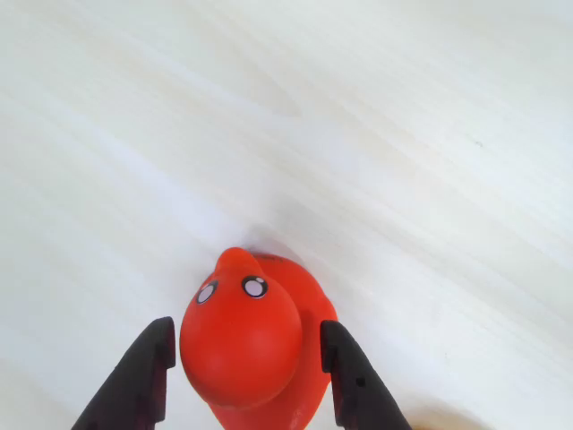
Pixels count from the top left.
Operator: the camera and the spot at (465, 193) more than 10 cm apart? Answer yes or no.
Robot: yes
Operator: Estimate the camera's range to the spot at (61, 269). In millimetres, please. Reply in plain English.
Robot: The depth of the spot at (61, 269) is 167 mm.
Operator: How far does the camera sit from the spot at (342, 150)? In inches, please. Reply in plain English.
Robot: From the viewpoint of this photo, the spot at (342, 150) is 5.9 in away.
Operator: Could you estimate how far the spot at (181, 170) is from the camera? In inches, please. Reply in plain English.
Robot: The camera is separated from the spot at (181, 170) by 6.3 in.
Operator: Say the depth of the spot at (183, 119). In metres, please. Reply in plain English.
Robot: Seen from the camera, the spot at (183, 119) lies at a depth of 0.160 m.
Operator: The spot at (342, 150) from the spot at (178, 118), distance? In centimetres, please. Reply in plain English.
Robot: The vector from the spot at (342, 150) to the spot at (178, 118) has a length of 8.4 cm.
